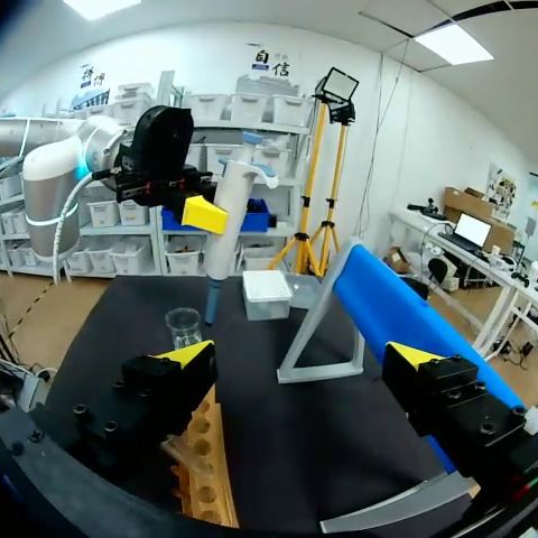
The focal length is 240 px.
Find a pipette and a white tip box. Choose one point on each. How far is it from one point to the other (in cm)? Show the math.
Pipette: at (232, 214), depth ≈ 19.7 cm
White tip box: at (269, 291), depth ≈ 54.0 cm
Gap in the image plane ≈ 11.0 cm
Depth gap = 54.0 - 19.7 = 34.3 cm
Total distance = √(gap in the image plane² + depth gap²) = √(11.0² + 34.3²) = 36.0 cm
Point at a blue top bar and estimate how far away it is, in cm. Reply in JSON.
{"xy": [387, 304], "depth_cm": 21.1}
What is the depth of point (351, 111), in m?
1.560
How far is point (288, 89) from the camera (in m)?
1.829
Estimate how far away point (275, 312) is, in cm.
54.5
